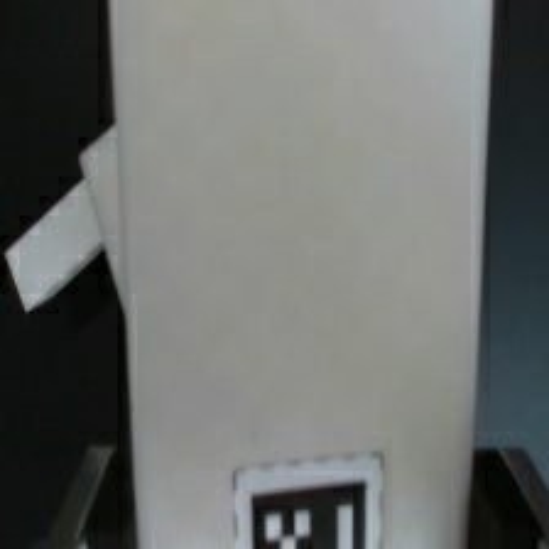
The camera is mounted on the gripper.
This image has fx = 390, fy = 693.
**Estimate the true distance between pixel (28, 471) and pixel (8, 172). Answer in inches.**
4.1 in.

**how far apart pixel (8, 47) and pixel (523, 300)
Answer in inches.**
12.7 in.

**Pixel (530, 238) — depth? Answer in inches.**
9.6 in.

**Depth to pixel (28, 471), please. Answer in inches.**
9.5 in.

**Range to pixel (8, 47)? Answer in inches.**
8.7 in.

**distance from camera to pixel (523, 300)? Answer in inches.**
9.7 in.

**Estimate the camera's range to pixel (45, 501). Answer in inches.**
9.6 in.

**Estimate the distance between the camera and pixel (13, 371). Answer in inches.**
9.3 in.

